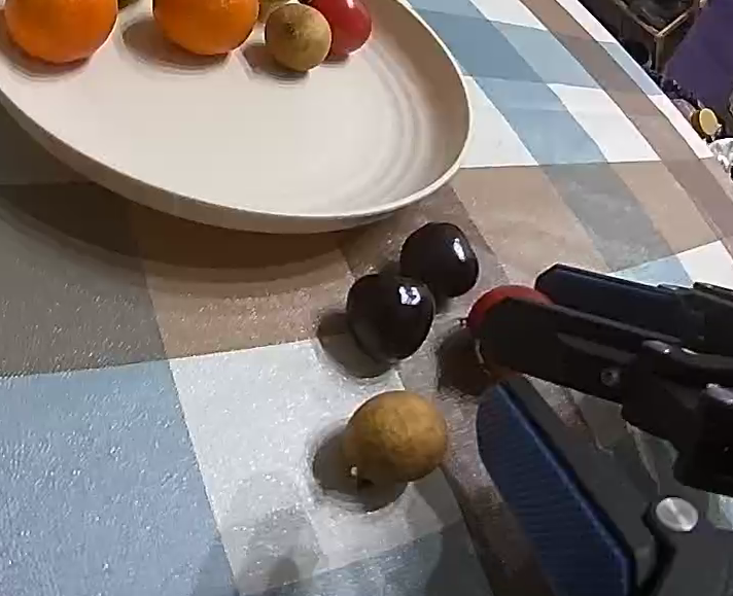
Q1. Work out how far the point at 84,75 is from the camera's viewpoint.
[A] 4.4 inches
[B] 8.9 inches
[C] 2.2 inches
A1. B

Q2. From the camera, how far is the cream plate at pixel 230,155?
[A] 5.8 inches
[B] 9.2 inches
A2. B

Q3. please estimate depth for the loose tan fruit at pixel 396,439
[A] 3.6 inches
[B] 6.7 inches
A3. B

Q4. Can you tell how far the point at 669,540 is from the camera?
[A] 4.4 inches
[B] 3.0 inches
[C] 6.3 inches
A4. B

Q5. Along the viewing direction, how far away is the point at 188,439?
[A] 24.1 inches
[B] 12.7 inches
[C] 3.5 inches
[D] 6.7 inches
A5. D

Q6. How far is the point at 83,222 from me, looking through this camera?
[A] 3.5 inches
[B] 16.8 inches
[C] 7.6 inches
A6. C

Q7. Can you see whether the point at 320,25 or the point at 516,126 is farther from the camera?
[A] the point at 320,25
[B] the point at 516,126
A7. B

